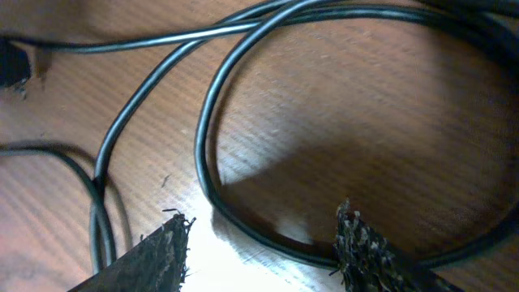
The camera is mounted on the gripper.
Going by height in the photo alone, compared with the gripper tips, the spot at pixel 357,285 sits lower.
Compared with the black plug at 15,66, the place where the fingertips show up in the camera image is lower.
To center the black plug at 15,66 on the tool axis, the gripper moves 11 centimetres to the left and 5 centimetres up.
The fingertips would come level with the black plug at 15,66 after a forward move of 5 centimetres.
